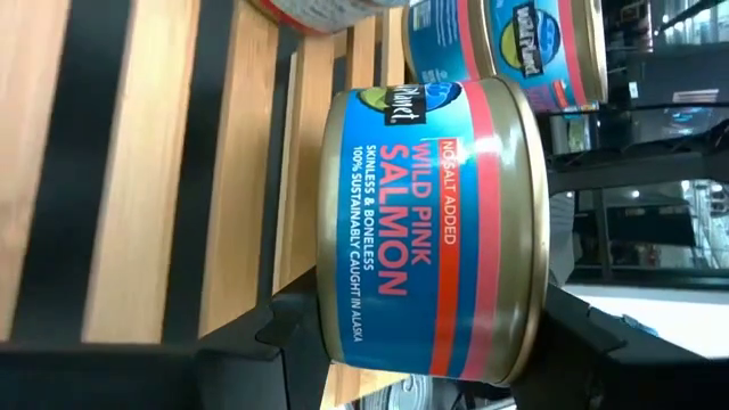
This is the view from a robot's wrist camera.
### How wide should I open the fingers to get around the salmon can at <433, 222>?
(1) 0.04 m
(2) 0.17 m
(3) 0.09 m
(1)

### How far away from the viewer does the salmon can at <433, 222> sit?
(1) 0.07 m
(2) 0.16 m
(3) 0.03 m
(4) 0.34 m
(1)

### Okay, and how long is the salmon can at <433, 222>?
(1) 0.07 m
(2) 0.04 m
(1)

